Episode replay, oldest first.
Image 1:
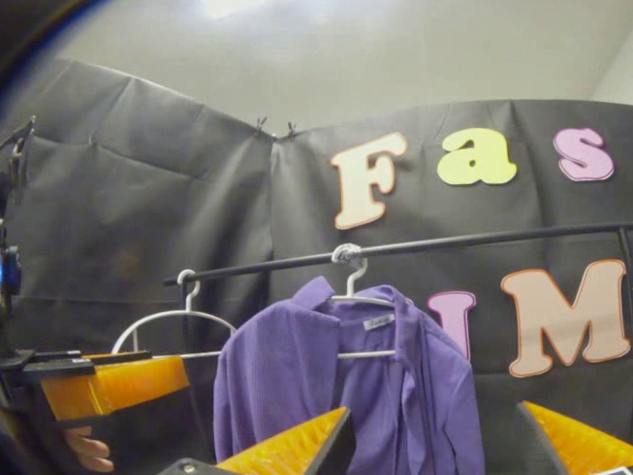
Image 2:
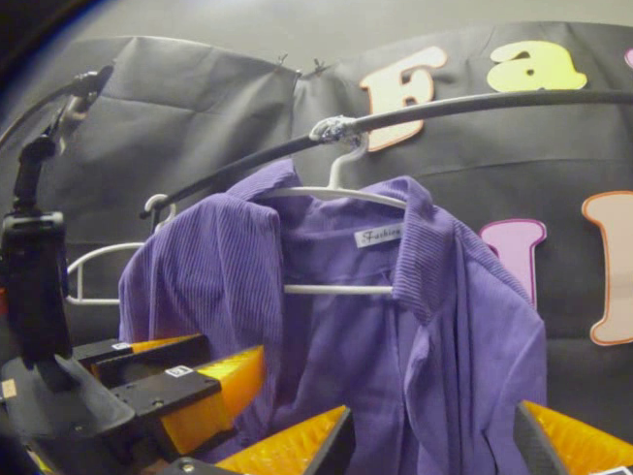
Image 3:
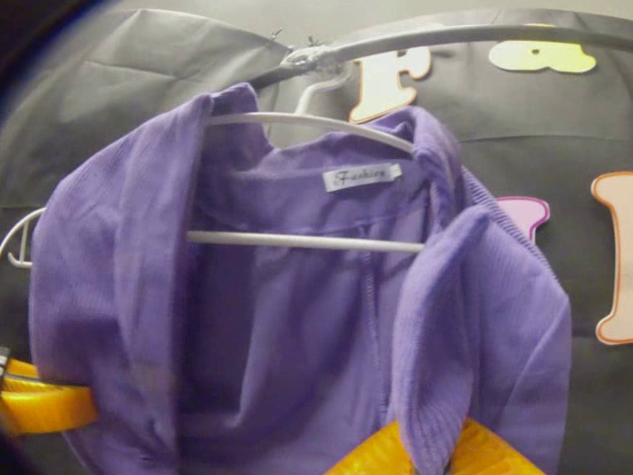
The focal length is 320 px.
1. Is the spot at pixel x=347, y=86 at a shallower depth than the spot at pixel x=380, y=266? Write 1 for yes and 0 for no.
0
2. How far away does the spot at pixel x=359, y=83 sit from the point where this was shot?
Around 70.1 centimeters.
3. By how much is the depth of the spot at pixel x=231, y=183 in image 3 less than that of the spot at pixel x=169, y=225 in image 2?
6.0 centimeters.
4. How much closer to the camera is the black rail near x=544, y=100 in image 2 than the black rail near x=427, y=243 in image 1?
25.4 centimeters.
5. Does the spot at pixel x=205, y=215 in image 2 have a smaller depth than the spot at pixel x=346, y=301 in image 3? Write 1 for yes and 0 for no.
0
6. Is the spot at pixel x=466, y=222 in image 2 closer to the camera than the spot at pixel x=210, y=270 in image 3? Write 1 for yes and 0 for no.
0
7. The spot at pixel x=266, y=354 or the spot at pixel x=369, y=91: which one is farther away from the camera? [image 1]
The spot at pixel x=369, y=91.
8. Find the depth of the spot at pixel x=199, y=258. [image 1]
Around 83.2 centimeters.
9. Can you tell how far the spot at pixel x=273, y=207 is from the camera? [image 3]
Around 19.6 centimeters.
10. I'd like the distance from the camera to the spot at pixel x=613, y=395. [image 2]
Around 26.7 centimeters.
